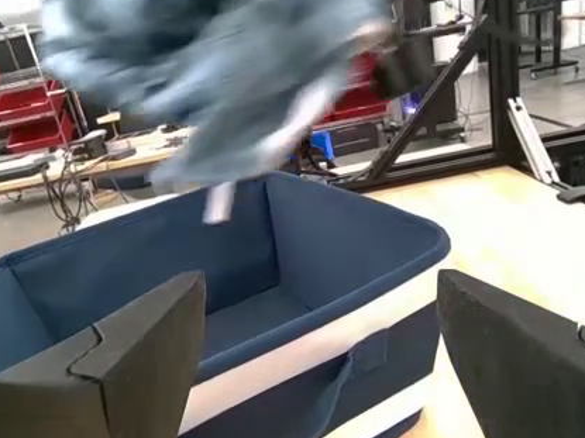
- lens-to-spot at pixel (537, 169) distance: 0.691 metres.
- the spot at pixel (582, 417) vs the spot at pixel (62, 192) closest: The spot at pixel (582, 417).
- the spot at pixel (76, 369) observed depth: 0.061 metres.
